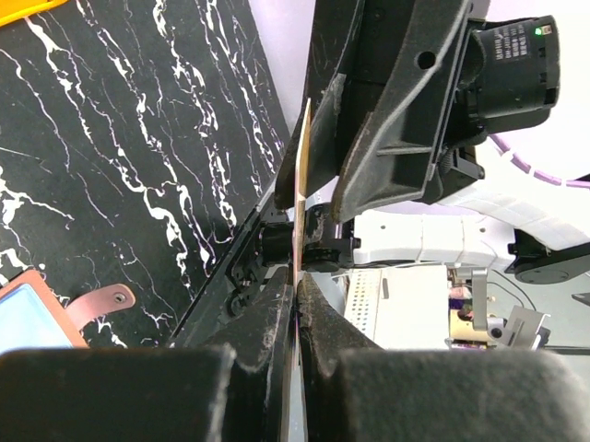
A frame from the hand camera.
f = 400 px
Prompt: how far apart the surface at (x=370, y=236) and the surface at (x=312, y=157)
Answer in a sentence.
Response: The straight-line distance between the surface at (x=370, y=236) and the surface at (x=312, y=157) is 0.353 meters.

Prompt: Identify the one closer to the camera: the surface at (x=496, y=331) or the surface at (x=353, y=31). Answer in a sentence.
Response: Between the surface at (x=496, y=331) and the surface at (x=353, y=31), the one closer to the camera is the surface at (x=353, y=31).

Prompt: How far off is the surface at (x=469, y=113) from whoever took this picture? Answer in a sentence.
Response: The depth of the surface at (x=469, y=113) is 0.258 meters.

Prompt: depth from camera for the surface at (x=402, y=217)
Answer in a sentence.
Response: The surface at (x=402, y=217) appears at a camera distance of 0.515 meters.

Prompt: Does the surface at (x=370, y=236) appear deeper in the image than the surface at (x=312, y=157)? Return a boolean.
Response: true

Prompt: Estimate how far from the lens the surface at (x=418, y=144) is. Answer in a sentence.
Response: The range from the camera to the surface at (x=418, y=144) is 0.185 meters.

